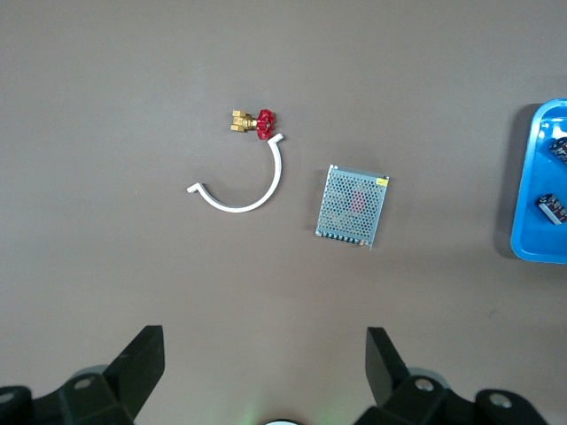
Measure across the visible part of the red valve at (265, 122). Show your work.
Physical span ≈ 5.1 cm
Opposite edges: (264, 139), (267, 108)
Apparent span = √((267 - 264)² + (139 - 108)²) = 31 px
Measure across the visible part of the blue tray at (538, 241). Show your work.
Physical span ≈ 25.2 cm
Opposite edges: (539, 108), (539, 261)
Apparent span = 261 - 108 = 153 px
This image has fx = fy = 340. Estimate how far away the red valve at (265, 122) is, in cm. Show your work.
Distance from the camera = focal length · physical span / apparent span = 340 · 5.1 / 31 = 55.9 cm
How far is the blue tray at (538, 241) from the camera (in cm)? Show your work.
Distance from the camera = focal length · physical span / apparent span = 340 · 25.2 / 153 = 56.0 cm
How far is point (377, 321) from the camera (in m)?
0.653
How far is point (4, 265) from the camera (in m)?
0.712
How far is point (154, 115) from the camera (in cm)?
63.0
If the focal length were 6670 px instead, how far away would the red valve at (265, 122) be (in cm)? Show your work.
Distance from the camera = focal length · physical span / apparent span = 6670 · 5.1 / 31 = 1097.3 cm
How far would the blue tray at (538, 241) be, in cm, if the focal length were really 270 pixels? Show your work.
Distance from the camera = focal length · physical span / apparent span = 270 · 25.2 / 153 = 44.5 cm
